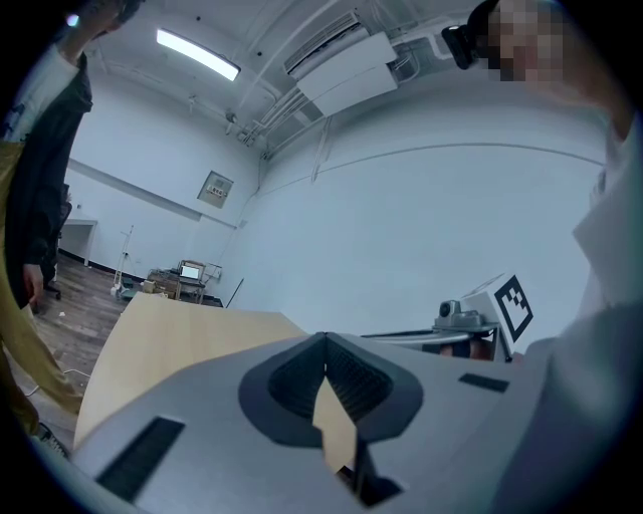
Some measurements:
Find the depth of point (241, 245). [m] 2.27 m
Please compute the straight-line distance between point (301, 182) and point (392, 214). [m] 1.15 m
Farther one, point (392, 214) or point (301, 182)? Point (301, 182)
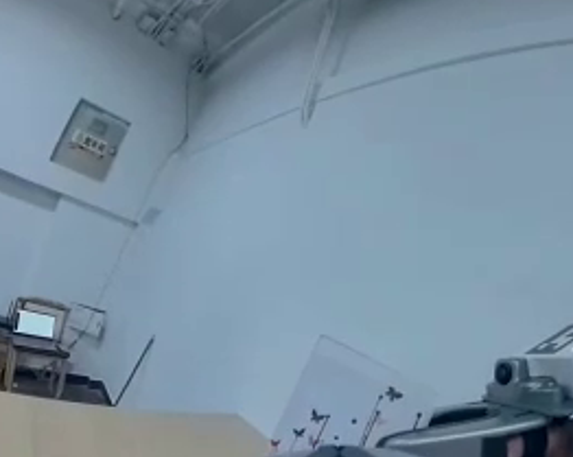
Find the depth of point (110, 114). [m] 2.60 m
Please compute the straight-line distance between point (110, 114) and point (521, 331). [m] 3.04 m
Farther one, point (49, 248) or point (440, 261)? Point (49, 248)
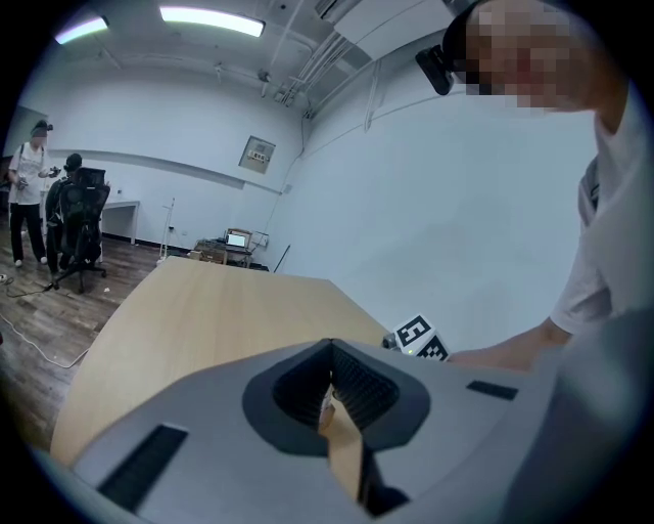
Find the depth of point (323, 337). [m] 0.50 m
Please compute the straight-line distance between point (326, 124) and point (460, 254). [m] 2.34 m
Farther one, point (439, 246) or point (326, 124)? Point (326, 124)
